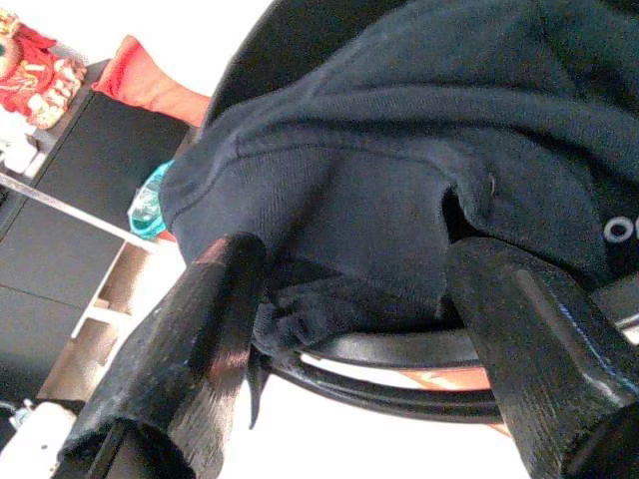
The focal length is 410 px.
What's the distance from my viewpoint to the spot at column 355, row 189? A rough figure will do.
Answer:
Approximately 15 cm
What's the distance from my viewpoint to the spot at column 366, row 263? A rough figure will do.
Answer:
Approximately 15 cm
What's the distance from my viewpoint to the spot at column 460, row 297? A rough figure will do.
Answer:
Approximately 10 cm
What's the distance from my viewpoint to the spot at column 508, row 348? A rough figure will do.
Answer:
Approximately 7 cm
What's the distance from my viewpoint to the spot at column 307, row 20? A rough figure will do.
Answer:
Approximately 30 cm
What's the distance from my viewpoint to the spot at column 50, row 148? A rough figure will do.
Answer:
Approximately 111 cm
